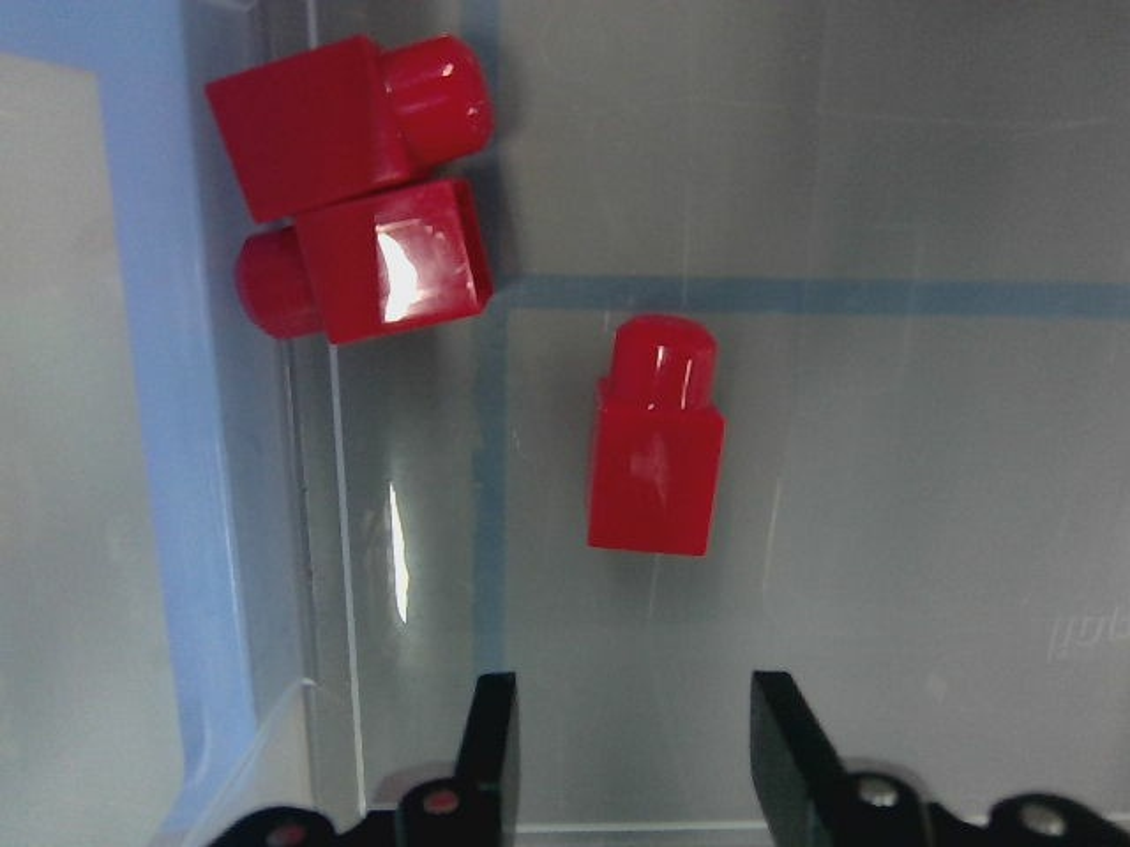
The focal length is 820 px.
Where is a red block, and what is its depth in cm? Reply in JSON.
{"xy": [657, 442], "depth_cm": 19.1}
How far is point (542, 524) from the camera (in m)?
0.237
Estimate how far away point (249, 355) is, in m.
0.210
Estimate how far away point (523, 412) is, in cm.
22.8
